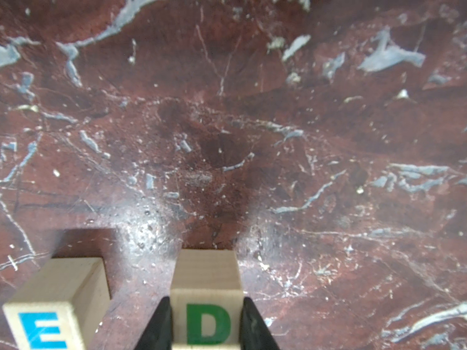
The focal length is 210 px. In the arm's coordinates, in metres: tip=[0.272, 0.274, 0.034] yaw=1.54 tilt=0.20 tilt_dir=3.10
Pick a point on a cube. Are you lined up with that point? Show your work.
Cube: at (207, 294)
Spot straight below the gripper: (207, 307)
Error right in the image ≈ 0.001 m
Error up in the image ≈ 0.013 m
Image right, in the arm's axes = (cos(yaw), sin(yaw)) = (cos(1.54), sin(1.54)) = (0.031, 1.000)
Image up, in the arm's axes = (-sin(yaw), cos(yaw)) = (-1.000, 0.031)
Move = error right * image right + error up * image up = 0.001 * (0.031, 1.000) + 0.013 * (-1.000, 0.031) = (-0.013, 0.001) m
Target = tip + move = (0.272, 0.274) + (-0.013, 0.001) = (0.259, 0.275) m
Distance to move = sqrt((-0.013)^2 + 0.001^2) = 0.013 m
Lined up (within 0.02 m)? 0.013 < 0.02, so yes
